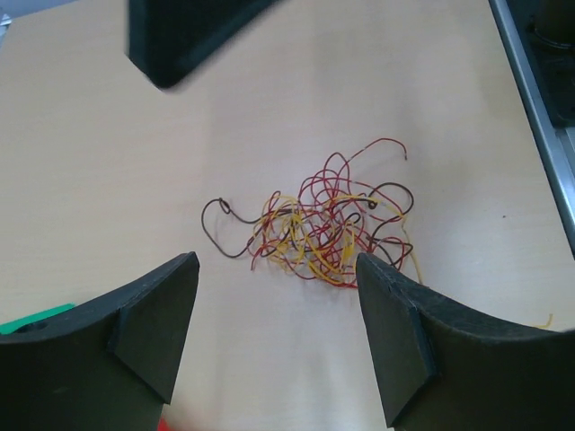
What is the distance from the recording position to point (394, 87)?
350mm

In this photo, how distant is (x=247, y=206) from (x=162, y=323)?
0.769 ft

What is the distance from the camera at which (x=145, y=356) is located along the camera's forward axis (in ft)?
0.322

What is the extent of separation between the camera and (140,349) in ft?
0.312

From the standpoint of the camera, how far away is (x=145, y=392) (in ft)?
0.321

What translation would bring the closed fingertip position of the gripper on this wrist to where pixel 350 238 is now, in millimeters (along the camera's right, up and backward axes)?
(58, 1, -150)

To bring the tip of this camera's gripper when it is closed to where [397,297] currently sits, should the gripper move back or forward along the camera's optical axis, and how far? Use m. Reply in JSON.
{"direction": "back", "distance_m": 0.053}

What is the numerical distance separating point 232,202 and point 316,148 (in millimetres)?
98

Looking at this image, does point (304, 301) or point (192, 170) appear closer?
point (304, 301)

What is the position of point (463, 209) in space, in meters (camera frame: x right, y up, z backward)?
(0.142, 0.009, -0.287)

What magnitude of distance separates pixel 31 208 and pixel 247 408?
1.136ft

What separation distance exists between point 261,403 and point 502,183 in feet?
0.859

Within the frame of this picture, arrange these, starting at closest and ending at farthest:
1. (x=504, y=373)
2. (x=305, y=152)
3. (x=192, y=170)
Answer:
(x=504, y=373), (x=305, y=152), (x=192, y=170)

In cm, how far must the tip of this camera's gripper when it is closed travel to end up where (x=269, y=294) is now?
16.0

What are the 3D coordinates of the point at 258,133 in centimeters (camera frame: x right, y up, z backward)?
(-3.4, 9.2, -37.1)

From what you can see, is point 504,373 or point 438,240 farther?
point 438,240

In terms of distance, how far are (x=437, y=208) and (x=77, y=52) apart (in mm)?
543

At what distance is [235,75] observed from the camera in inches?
16.20

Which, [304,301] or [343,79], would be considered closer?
[304,301]

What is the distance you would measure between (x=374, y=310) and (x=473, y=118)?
10.47 inches

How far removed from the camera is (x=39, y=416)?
0.202ft

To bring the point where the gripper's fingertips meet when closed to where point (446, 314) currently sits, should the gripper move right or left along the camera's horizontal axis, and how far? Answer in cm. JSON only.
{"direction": "right", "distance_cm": 4.2}

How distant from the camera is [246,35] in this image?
434 mm

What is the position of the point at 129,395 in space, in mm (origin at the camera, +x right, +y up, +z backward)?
(-41, -45, -89)

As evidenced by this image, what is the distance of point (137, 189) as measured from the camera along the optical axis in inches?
15.06

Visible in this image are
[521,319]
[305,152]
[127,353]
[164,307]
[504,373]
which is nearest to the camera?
[504,373]

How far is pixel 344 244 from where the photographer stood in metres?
0.299
